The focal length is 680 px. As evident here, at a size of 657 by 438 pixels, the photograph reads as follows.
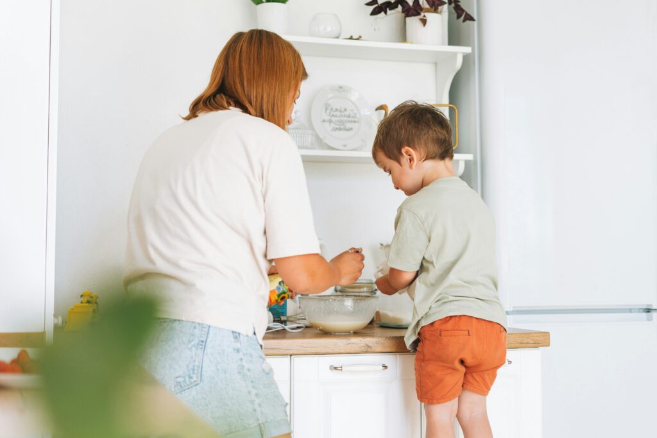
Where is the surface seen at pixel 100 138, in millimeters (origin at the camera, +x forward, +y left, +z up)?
(2078, 696, 245)

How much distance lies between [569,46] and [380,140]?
2.99 ft

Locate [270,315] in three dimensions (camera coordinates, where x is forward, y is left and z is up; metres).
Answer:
(1.87, 0.16, -0.27)

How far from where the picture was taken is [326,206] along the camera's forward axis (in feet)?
7.34

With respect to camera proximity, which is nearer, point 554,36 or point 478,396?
point 478,396

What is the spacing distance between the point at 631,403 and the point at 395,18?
150 cm

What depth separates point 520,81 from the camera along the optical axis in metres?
2.17

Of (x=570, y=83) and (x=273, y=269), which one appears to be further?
(x=570, y=83)

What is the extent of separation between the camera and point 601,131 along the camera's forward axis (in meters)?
2.21

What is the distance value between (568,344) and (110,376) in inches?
82.7

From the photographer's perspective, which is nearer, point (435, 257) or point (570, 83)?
point (435, 257)

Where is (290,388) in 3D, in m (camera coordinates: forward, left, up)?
(1.61, 0.09, -0.40)

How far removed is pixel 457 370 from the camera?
5.03 ft

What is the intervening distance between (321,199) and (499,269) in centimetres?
61

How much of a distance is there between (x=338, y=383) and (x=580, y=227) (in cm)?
101

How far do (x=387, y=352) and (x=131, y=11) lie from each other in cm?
131

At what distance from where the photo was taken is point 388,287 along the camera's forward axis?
5.59 ft

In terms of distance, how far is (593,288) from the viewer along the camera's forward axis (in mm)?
2168

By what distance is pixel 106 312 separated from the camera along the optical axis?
0.89 feet

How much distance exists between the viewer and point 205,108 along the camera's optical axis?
125cm

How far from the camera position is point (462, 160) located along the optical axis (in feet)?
7.11
